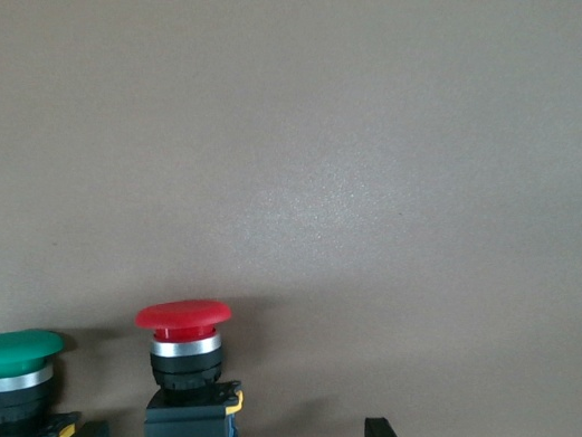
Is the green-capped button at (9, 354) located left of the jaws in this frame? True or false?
true
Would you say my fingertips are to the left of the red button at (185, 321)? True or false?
false
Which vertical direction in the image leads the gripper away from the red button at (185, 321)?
down
